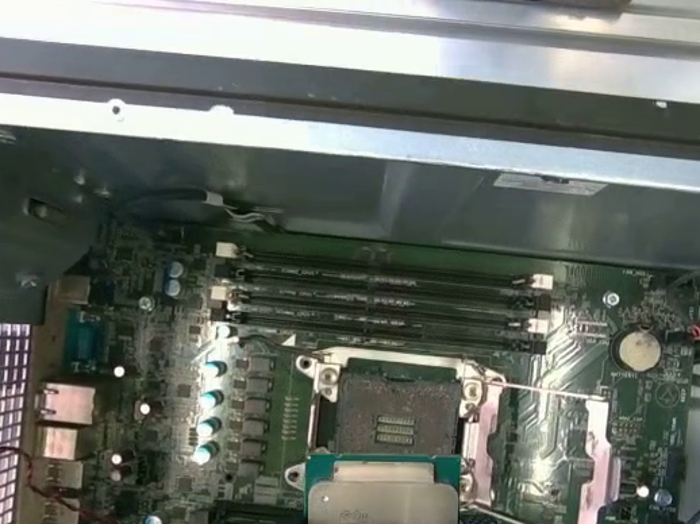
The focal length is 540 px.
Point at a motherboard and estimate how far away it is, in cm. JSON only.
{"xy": [235, 354], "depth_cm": 26.7}
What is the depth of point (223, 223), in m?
0.262
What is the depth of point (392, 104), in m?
0.115
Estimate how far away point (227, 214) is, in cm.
24.7
